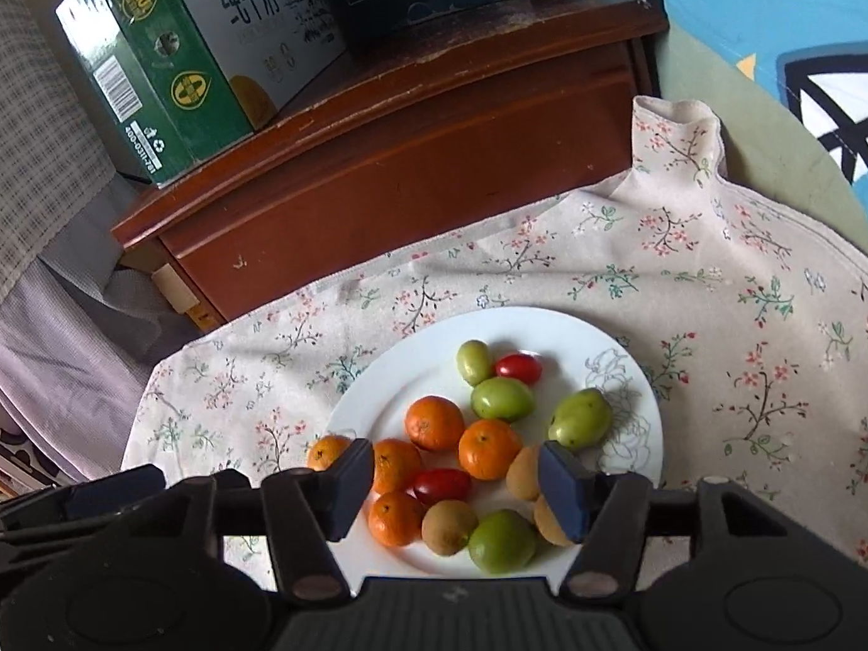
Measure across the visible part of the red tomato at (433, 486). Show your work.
Actual size ≈ 3.1 cm
Edge pixels: (413, 490), (470, 480)
Size in pixels = √((470 − 413)² + (490 − 480)²) = 58 px
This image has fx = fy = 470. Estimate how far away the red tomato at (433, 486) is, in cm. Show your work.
Distance = focal length × actual size ÷ size in pixels = 470 × 3.1 ÷ 58 = 25.1 cm
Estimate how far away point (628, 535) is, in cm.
6.9
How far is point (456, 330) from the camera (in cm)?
31.6
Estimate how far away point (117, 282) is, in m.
0.503
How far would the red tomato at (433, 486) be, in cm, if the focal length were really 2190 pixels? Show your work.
Distance = focal length × actual size ÷ size in pixels = 2190 × 3.1 ÷ 58 = 117.1 cm
